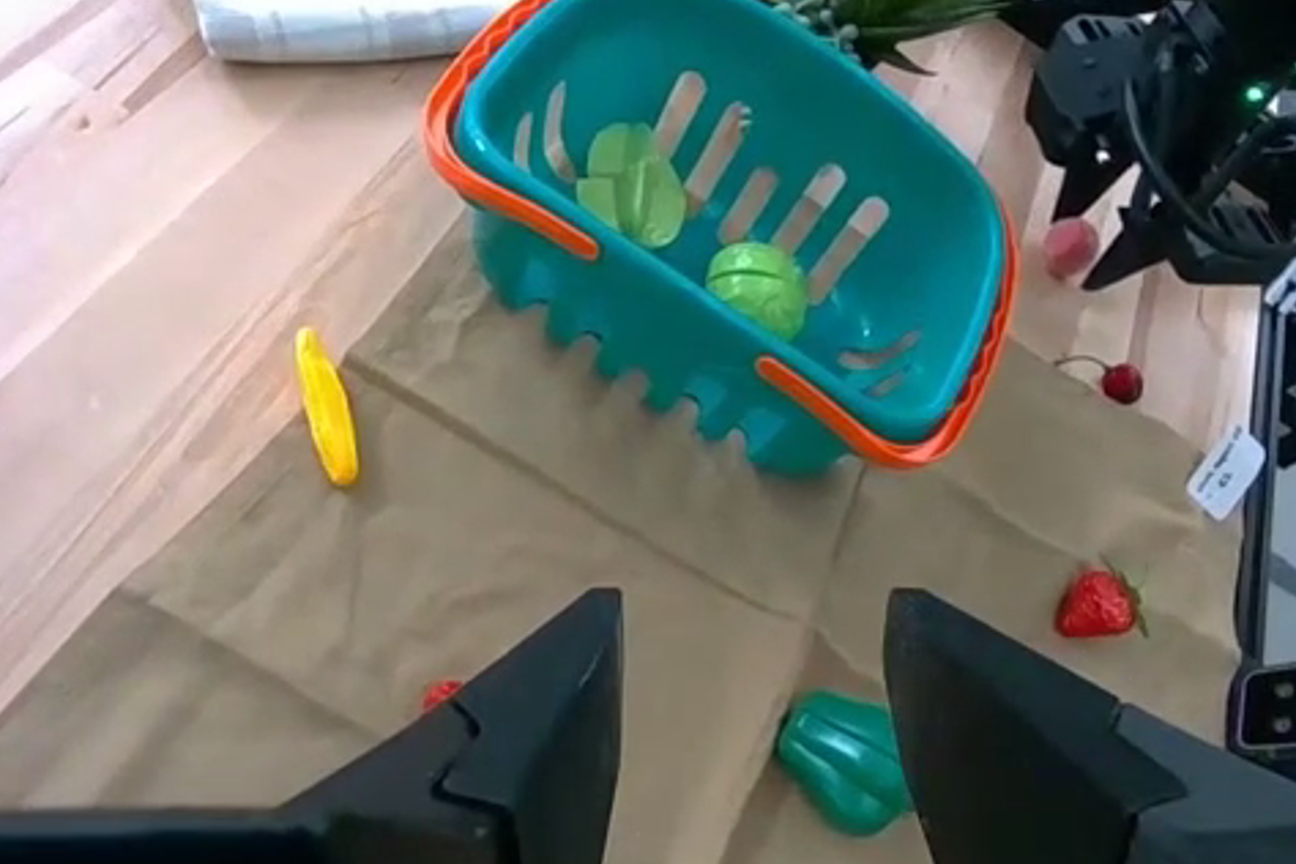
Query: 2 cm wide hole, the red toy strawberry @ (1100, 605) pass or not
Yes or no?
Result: no
